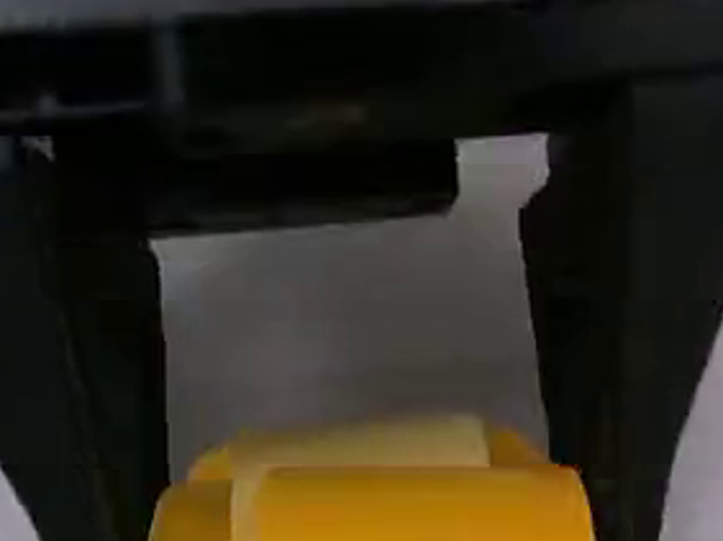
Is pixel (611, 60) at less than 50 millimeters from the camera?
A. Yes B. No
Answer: B
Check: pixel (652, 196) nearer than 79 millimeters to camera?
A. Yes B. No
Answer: B
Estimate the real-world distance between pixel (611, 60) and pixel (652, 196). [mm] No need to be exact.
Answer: 15 millimeters
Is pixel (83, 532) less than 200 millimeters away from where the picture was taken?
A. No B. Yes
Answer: B
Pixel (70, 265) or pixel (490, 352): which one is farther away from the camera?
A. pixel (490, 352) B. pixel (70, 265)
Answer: A
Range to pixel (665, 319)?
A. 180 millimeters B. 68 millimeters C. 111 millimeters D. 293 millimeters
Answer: C
